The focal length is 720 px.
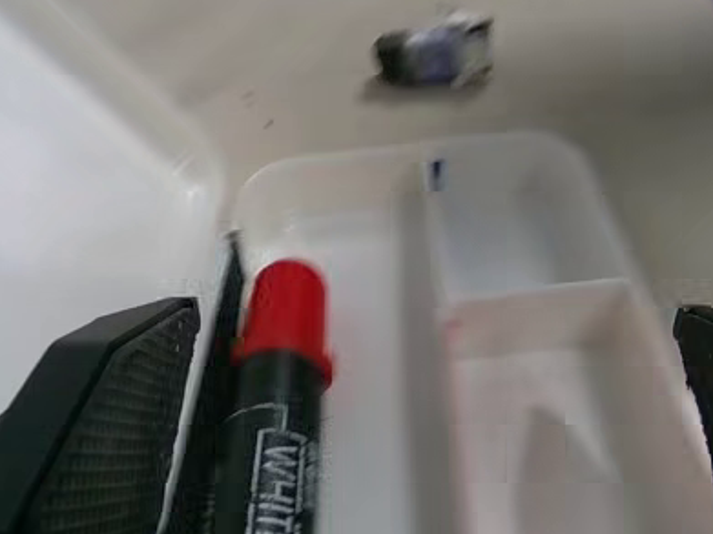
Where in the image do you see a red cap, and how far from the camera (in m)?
(283,318), 0.164 m

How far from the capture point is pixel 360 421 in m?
0.157

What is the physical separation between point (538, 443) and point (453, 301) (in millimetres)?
36

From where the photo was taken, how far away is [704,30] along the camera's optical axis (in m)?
0.288

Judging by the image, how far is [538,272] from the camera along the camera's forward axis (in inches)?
7.20

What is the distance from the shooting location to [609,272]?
17.5 centimetres

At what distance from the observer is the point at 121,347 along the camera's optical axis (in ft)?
0.261

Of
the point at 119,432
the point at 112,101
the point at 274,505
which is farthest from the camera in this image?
the point at 112,101

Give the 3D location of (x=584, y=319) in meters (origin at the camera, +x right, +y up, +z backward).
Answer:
(0.052, -0.012, -0.163)

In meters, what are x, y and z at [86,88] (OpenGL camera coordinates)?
(-0.071, 0.047, -0.193)

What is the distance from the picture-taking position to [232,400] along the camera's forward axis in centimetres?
15.2

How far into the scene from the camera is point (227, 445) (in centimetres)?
14.2

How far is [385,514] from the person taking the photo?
0.141 metres

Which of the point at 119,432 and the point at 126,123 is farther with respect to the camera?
the point at 126,123

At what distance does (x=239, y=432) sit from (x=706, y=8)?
278 mm

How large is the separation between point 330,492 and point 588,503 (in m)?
0.051

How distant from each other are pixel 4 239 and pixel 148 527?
0.094m

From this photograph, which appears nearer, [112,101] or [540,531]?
[540,531]
